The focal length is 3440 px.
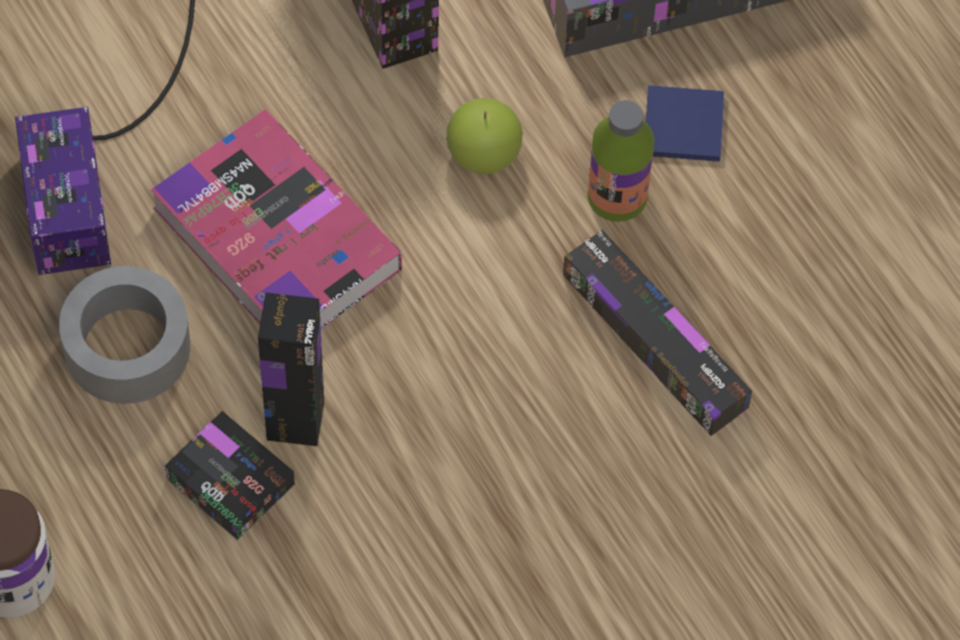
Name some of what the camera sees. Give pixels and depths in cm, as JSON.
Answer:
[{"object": "box", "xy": [62, 190], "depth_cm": 306.1}, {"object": "tile", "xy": [685, 122], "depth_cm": 317.8}]

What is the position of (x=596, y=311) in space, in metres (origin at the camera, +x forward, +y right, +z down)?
(3.095, 0.105, -0.008)

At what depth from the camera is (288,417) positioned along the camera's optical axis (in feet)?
9.79

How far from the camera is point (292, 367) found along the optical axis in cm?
289.6

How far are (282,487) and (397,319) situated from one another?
0.660 ft

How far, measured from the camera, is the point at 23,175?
10.065 ft

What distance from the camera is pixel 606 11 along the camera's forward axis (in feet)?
10.40

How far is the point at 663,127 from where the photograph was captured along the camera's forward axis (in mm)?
3176

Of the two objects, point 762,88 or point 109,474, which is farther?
point 762,88

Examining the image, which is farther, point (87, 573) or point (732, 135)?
point (732, 135)

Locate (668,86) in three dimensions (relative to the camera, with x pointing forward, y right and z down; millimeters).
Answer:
(3207, 176, -217)

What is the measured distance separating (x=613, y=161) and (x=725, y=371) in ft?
0.69

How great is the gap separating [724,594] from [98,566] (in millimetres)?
541

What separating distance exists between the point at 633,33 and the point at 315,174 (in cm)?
33.8

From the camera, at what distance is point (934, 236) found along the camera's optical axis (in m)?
3.14

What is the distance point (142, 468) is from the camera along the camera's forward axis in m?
3.02

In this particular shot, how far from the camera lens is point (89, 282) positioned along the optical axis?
9.996 feet
